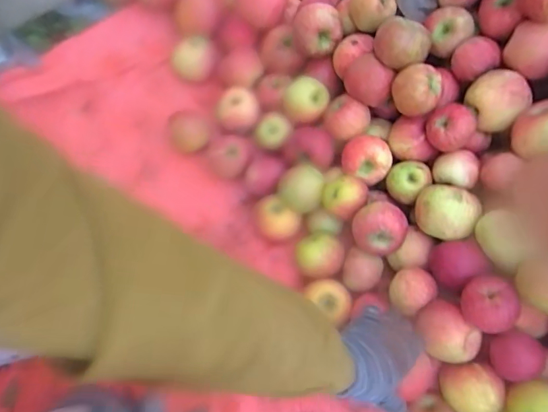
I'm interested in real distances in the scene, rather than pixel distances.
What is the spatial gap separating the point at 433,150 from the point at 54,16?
0.68 m

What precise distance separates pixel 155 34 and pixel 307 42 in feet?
0.98

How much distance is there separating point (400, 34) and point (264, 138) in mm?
265

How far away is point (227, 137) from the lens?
0.70 m

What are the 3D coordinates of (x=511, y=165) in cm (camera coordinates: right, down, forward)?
(31.4, -5.4, 55.0)

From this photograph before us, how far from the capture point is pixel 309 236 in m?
0.65

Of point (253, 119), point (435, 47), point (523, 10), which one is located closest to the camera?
point (523, 10)

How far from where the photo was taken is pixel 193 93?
75.8 centimetres

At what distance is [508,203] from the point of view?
528 mm

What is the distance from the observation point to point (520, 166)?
1.773 ft

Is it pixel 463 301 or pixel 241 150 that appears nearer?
pixel 463 301

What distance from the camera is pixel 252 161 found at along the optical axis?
69.1 centimetres

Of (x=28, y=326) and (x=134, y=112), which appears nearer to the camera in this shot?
(x=28, y=326)

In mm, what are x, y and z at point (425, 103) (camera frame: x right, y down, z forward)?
(212, -143, 583)

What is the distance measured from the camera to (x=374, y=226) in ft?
1.84

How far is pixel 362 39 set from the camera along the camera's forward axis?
668mm

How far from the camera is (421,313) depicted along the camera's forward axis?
0.55 meters

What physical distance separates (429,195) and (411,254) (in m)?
0.09

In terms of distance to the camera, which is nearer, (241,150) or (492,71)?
(492,71)

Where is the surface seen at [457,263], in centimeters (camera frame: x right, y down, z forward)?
(23.3, 7.3, 52.8)

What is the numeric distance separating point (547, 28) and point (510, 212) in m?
0.25

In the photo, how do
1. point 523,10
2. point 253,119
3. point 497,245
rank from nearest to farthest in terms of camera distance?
1. point 497,245
2. point 523,10
3. point 253,119

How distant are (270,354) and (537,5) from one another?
21.84 inches
